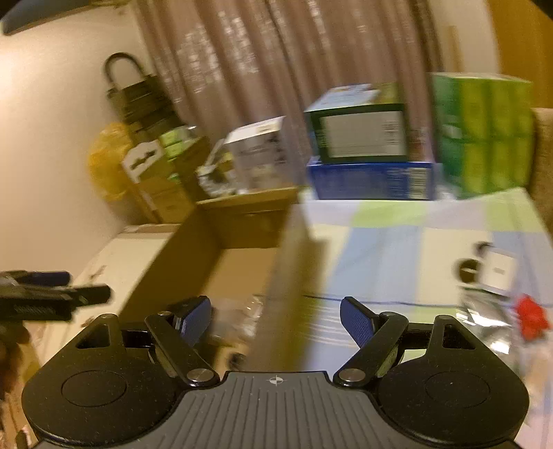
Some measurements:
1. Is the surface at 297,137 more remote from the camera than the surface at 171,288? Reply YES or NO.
YES
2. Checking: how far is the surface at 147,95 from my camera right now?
1.57 m
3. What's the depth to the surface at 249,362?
0.21 m
